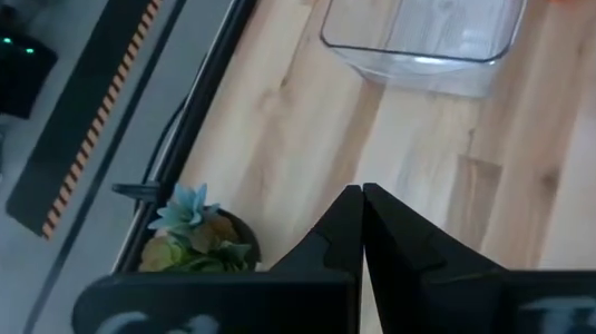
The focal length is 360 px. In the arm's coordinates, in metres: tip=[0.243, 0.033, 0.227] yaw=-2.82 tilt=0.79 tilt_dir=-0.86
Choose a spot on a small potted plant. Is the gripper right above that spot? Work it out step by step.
Small potted plant: pixel (203, 243)
Where the gripper would land: (437, 251)
Gap right in the image ≈ -0.180 m
Gap up in the image ≈ 0.005 m
Image right, in the arm's axes = (cos(yaw), sin(yaw)) = (cos(-2.82), sin(-2.82)) = (-0.949, -0.316)
Image up, in the arm's axes = (-sin(yaw), cos(yaw)) = (0.316, -0.949)
Move = gap right × image right + gap up × image up = -0.180 × (-0.949, -0.316) + 0.005 × (0.316, -0.949) = (0.172, 0.052) m
Target = tip + move = (0.243, 0.033) + (0.172, 0.052) = (0.415, 0.085) m
Distance to move = √(0.172² + 0.052²) = 0.180 m
Lined up (within 0.02 m)? 0.180 ≥ 0.02, so no
